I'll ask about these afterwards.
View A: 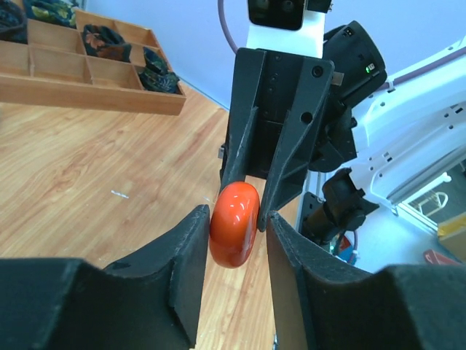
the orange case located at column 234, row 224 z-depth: 6 inches.
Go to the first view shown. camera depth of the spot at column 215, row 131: 25 inches.
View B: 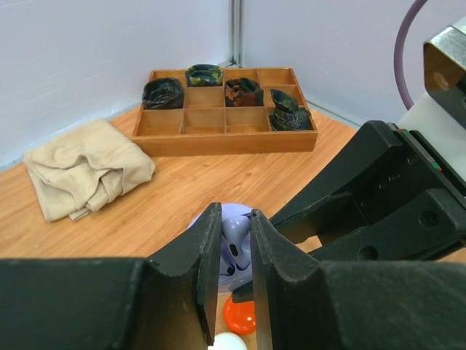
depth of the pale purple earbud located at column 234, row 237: 6 inches.
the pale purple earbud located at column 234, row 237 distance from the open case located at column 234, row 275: 1 inch.
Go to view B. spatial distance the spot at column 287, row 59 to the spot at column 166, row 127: 15 inches.
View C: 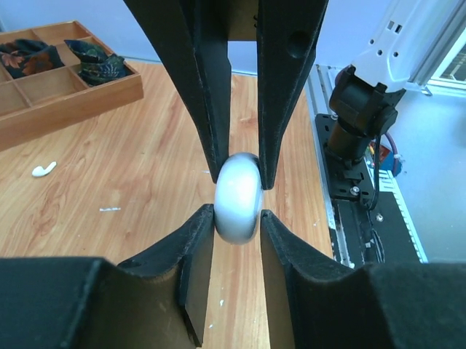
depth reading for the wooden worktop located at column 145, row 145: 18 inches.
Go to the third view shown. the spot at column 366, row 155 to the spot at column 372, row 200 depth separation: 4 inches.
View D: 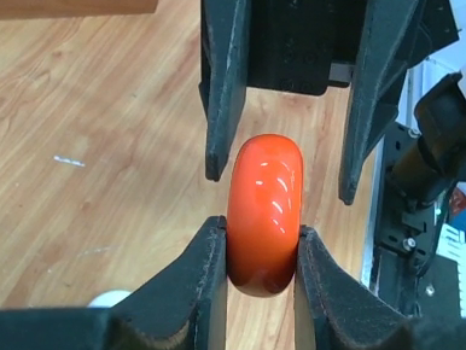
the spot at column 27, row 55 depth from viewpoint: 19 inches.
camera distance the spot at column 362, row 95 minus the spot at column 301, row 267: 2 inches.
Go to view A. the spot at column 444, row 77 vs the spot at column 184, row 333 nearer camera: The spot at column 184, row 333.
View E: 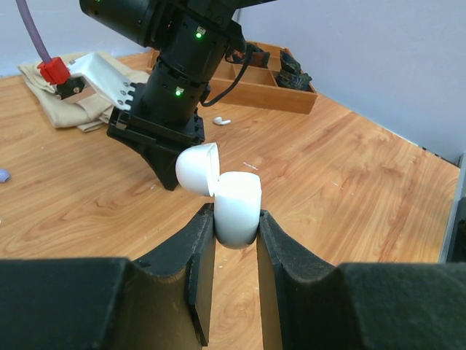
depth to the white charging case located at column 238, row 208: 5 inches.
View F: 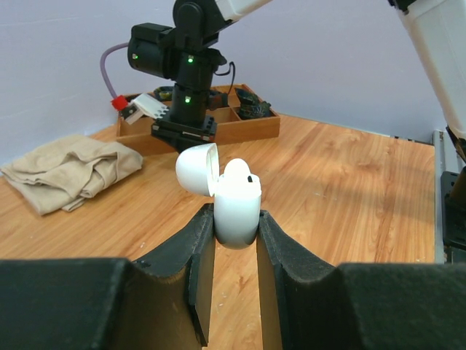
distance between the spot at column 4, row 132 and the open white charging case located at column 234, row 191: 25 inches.
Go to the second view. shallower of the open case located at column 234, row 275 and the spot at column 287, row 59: The open case located at column 234, row 275.
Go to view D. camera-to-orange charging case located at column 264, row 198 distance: 5 inches.
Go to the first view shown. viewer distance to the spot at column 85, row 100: 19 inches.
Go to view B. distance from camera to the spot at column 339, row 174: 6 inches.
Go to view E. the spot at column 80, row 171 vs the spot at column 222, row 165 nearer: The spot at column 80, row 171.
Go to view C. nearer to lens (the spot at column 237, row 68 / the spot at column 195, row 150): The spot at column 195, row 150.
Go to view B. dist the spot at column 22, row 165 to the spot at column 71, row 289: 25 inches.
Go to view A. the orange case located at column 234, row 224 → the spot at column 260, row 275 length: 13 inches.
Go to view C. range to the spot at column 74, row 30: 24 inches.
